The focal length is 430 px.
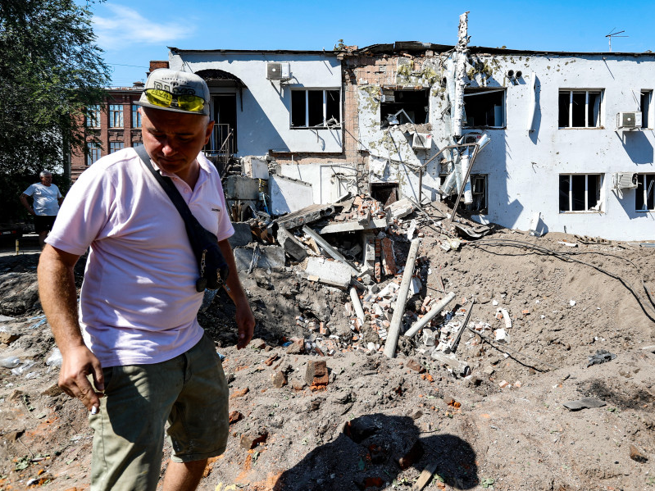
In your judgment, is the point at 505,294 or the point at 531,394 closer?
the point at 531,394

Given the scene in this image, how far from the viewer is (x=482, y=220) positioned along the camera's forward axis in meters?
14.7

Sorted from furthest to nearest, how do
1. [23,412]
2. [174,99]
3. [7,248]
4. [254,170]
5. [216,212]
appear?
[7,248] → [254,170] → [23,412] → [216,212] → [174,99]

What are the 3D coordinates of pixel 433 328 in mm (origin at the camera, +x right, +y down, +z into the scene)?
(2038, 1597, 8247)

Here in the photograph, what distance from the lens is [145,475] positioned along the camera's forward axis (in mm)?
1629

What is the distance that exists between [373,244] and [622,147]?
11681 mm

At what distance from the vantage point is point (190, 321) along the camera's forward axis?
1.94 metres

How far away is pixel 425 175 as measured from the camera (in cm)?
1450

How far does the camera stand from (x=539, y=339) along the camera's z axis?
758 centimetres

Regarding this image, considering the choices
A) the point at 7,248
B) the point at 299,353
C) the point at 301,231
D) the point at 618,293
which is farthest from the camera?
the point at 7,248

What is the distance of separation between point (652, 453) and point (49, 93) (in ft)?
47.4

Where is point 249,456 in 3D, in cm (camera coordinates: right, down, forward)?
(-53, 143, 286)

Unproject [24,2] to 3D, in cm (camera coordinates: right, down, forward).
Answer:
(-913, -730, 1264)

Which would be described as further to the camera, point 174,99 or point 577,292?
point 577,292

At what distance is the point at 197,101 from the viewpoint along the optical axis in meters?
1.75

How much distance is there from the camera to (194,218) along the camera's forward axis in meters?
1.85

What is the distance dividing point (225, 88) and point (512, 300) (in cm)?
1125

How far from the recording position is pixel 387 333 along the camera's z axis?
25.4 feet

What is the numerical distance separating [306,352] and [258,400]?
3136mm

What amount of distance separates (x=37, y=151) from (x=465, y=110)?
48.6 feet

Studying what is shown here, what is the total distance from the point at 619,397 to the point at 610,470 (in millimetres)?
1116

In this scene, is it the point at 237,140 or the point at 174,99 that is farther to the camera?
the point at 237,140

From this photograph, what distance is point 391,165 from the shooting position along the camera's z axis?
47.8 feet
